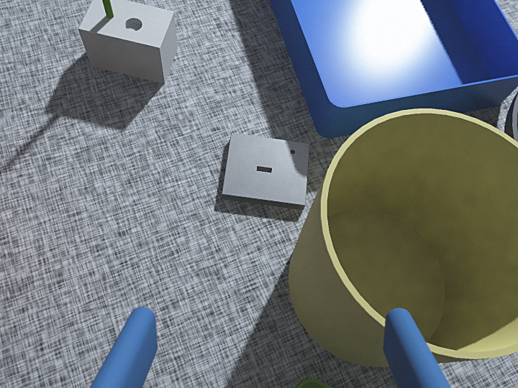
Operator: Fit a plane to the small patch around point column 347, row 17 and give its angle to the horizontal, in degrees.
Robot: about 0 degrees
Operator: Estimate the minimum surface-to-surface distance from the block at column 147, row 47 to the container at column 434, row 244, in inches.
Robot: about 7 inches
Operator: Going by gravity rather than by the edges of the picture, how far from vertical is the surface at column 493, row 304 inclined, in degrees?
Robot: about 2 degrees
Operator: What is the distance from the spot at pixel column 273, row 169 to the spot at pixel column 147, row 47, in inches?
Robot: about 6 inches
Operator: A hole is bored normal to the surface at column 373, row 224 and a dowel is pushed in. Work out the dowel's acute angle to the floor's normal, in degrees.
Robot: about 0 degrees
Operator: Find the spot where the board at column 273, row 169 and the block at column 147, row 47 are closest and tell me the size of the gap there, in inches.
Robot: about 3 inches
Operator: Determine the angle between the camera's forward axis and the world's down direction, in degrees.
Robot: about 24 degrees
